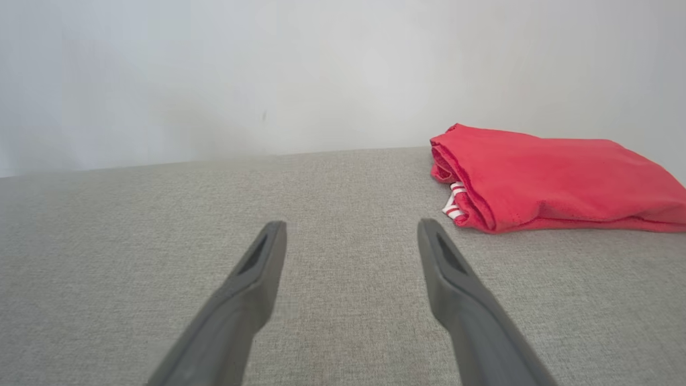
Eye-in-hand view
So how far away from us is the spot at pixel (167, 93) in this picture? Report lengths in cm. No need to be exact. 54 cm.
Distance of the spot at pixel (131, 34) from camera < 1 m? Yes.
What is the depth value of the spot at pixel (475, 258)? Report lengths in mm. 227 mm.
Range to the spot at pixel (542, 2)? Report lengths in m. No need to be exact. 0.46 m.
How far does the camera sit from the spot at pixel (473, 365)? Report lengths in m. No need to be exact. 0.06 m.
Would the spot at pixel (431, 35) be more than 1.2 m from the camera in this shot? No.
